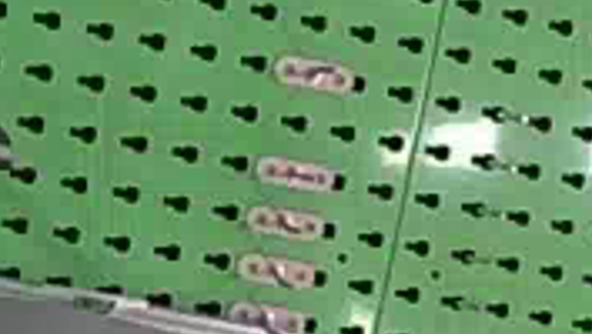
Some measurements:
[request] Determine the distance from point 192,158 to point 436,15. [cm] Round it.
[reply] Around 28cm.
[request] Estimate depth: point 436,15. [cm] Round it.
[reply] Around 74cm.
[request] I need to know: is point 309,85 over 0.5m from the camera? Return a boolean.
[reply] True
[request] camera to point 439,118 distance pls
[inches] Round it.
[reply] Around 29in.
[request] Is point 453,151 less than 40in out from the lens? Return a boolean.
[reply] True
